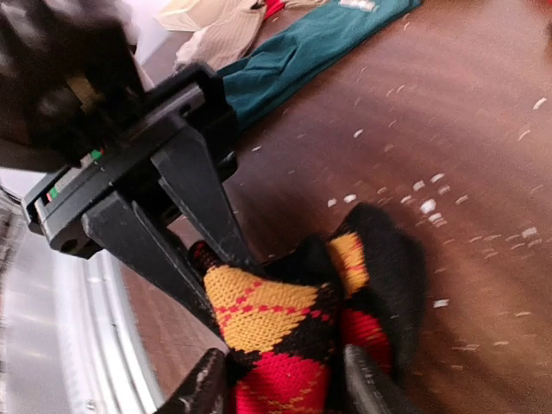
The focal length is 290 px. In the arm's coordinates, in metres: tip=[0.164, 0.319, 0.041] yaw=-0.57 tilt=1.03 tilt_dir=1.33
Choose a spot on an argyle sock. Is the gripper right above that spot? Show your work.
Argyle sock: pixel (277, 325)
Spot straight below the gripper: (285, 362)
Offset right in the image ≈ 0.008 m (measured in the arm's xy plane; from this camera angle, the point appears left of the landing spot)
Offset up in the image ≈ 0.012 m
Image right, in the arm's axes = (cos(yaw), sin(yaw)) = (cos(-0.57), sin(-0.57)) = (0.842, -0.540)
Image up, in the arm's axes = (-sin(yaw), cos(yaw)) = (0.540, 0.842)
Move = offset right * image right + offset up * image up = 0.008 * (0.842, -0.540) + 0.012 * (0.540, 0.842) = (0.013, 0.006) m
New position = tip + move = (0.164, 0.319) + (0.013, 0.006) = (0.177, 0.325) m
Length of the move = sqrt(0.013^2 + 0.006^2) = 0.014 m
Lined up (within 0.02 m)? 0.014 < 0.02, so yes
